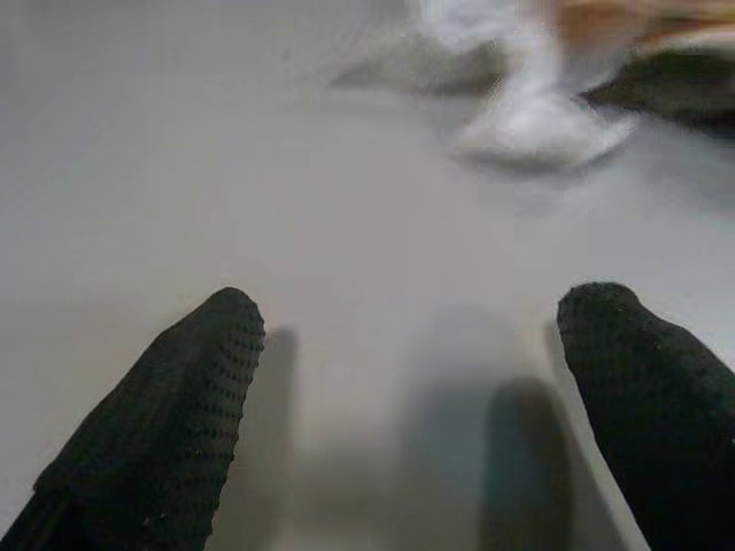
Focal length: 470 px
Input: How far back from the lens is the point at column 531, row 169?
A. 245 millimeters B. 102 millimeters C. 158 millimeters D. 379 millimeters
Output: C. 158 millimeters
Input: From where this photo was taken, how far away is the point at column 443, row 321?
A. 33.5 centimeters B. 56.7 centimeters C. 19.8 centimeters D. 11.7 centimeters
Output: D. 11.7 centimeters
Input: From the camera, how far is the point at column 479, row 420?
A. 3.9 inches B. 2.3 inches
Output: A. 3.9 inches
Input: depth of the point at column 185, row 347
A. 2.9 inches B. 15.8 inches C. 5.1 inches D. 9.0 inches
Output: A. 2.9 inches
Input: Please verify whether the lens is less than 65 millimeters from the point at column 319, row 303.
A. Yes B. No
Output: B. No
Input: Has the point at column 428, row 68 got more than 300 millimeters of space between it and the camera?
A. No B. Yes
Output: A. No
